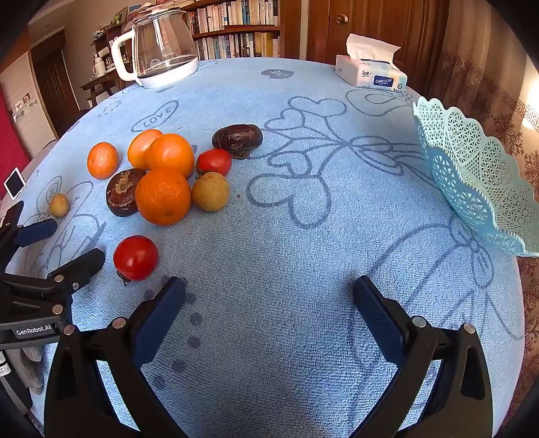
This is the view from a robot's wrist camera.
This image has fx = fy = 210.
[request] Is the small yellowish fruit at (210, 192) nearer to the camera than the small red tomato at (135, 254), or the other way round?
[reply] The small red tomato
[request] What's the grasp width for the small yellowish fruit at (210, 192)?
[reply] Around 1.0 inches
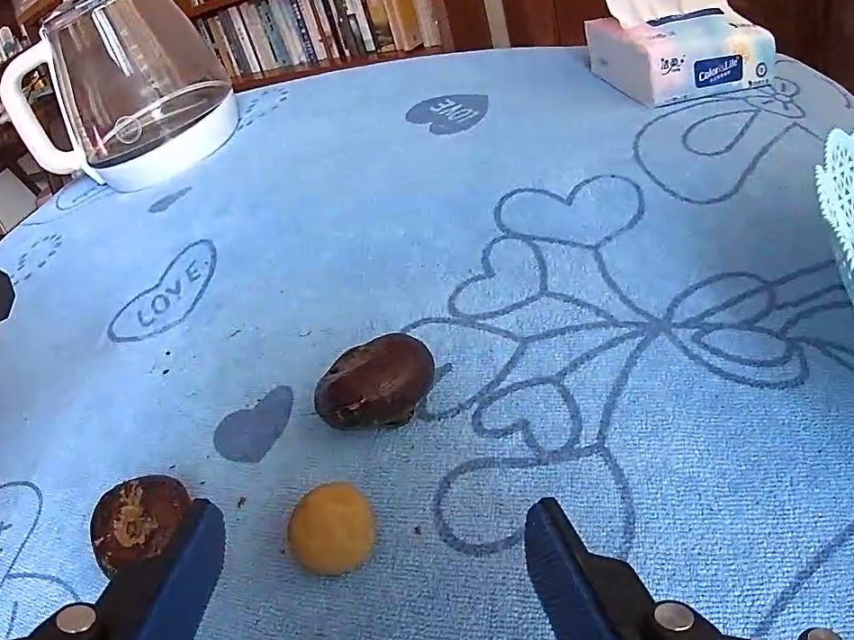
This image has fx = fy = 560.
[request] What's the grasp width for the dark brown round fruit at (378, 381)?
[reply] Around 1.6 inches
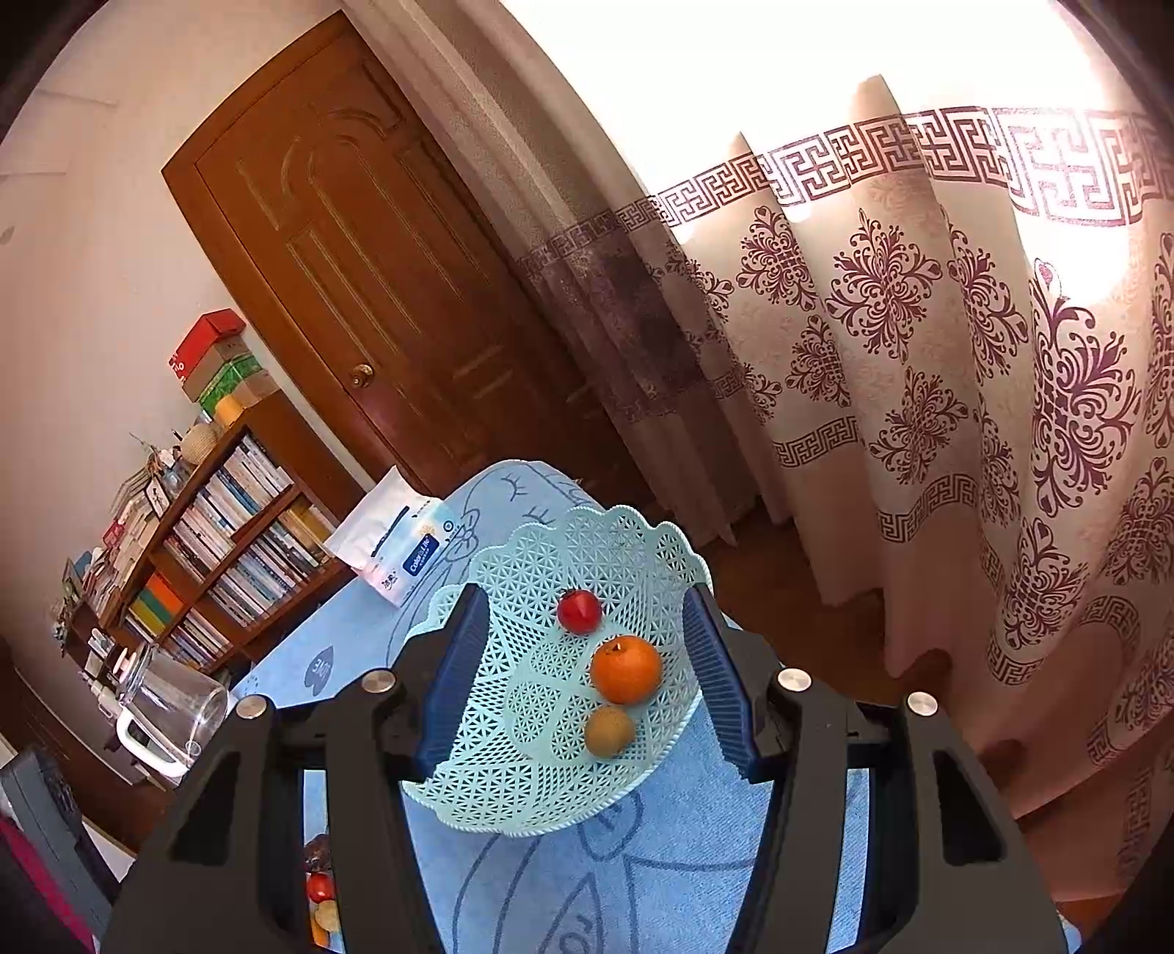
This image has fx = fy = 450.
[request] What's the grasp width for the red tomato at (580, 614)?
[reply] Around 1.2 inches
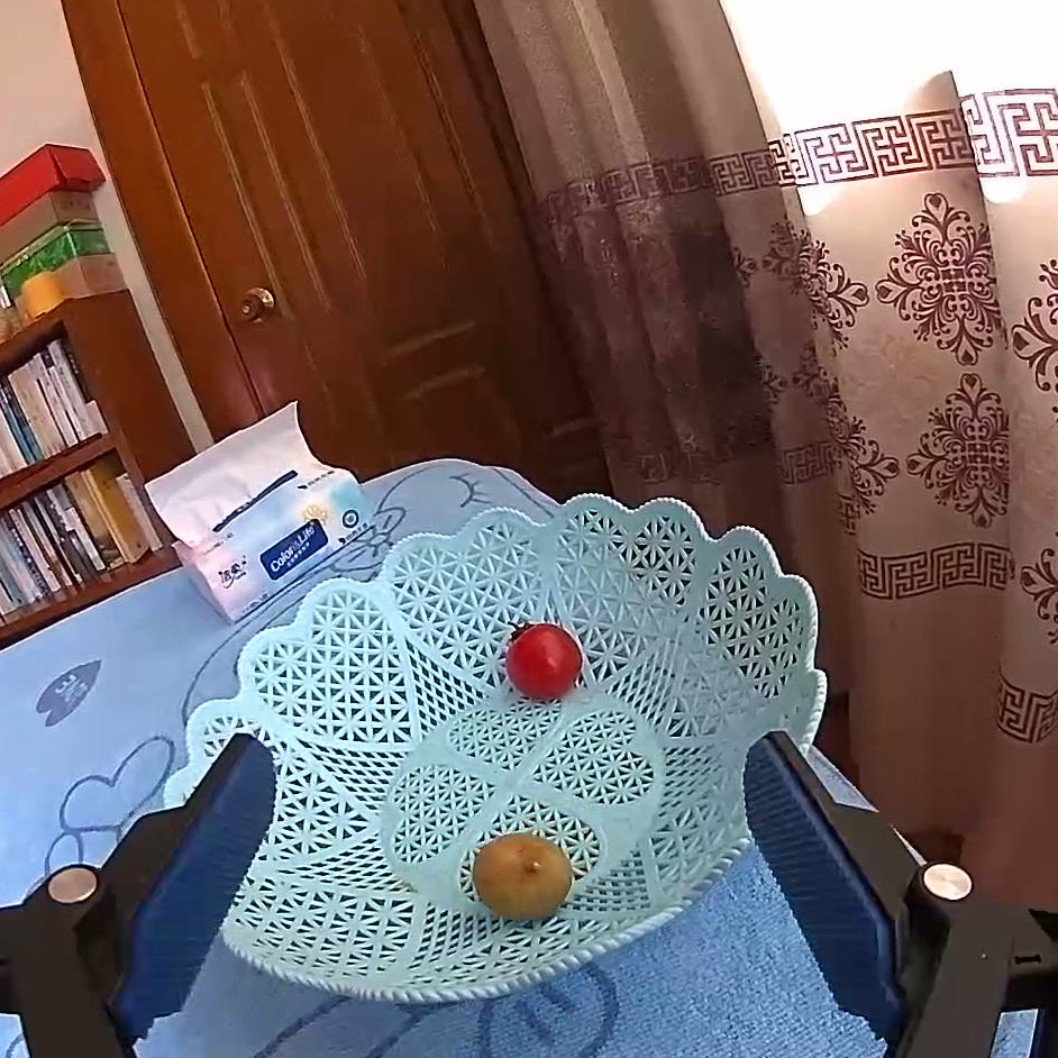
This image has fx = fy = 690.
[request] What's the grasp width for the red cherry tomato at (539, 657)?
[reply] Around 1.1 inches
